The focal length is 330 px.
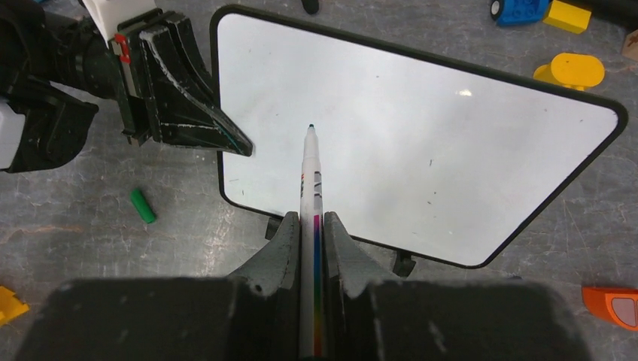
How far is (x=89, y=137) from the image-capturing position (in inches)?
15.37

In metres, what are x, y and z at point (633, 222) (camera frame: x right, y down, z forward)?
(0.383, 0.050, 0.391)

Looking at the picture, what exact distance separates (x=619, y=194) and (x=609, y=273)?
0.097 m

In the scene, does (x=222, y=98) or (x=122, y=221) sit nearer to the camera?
(x=222, y=98)

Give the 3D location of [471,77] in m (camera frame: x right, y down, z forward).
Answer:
(0.106, -0.072, 0.223)

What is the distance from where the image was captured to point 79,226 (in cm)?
37.8

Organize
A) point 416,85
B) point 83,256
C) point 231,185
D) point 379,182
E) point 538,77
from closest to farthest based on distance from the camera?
point 416,85 < point 379,182 < point 231,185 < point 83,256 < point 538,77

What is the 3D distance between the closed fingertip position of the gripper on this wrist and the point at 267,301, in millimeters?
102

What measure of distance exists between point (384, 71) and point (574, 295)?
36.5cm

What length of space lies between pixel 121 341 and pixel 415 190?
0.948 feet

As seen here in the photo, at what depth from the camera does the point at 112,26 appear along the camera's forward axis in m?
0.221

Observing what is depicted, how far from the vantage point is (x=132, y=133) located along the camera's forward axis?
0.886 ft

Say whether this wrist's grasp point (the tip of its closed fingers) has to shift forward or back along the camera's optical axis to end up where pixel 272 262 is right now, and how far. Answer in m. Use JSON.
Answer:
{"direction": "back", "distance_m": 0.061}

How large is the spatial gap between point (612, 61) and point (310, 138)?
0.468m

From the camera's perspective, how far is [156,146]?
0.390 meters

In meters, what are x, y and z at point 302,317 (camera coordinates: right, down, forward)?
(-0.004, 0.039, 0.092)

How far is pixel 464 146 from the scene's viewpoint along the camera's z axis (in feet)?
0.854

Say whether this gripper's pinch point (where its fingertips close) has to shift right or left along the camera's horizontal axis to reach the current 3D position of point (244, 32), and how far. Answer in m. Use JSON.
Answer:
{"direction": "left", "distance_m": 0.050}

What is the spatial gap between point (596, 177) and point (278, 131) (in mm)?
397

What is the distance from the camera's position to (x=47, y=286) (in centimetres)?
36.9

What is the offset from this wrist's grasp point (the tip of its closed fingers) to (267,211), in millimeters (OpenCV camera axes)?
(-53, 16, 206)

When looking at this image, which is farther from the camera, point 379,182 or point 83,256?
point 83,256

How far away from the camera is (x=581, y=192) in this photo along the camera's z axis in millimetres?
394

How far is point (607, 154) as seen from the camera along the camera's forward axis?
40.0 centimetres

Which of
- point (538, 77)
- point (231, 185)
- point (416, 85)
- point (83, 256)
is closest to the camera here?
point (416, 85)

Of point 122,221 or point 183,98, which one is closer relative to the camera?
point 183,98

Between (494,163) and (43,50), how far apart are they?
361mm
